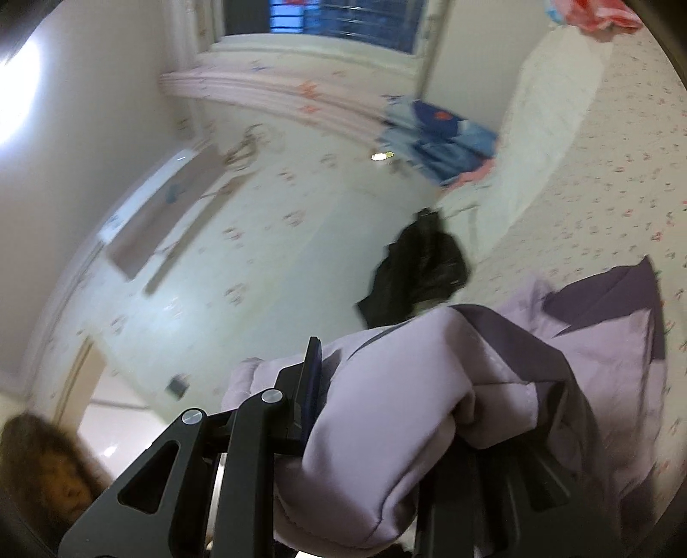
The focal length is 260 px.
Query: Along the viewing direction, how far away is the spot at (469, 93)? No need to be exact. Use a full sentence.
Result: Seen from the camera, the spot at (469, 93) lies at a depth of 66 cm.
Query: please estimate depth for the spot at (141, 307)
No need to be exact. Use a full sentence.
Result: In this image, the depth of the spot at (141, 307) is roughly 109 cm.
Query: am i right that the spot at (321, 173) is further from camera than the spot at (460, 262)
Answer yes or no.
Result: Yes
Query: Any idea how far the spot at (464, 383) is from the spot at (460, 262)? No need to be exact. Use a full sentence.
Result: The distance separating the spot at (464, 383) and the spot at (460, 262) is roughly 80 cm.
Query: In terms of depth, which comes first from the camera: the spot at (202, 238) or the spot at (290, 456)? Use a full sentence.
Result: Of the spot at (202, 238) and the spot at (290, 456), the lower depth value goes to the spot at (290, 456).
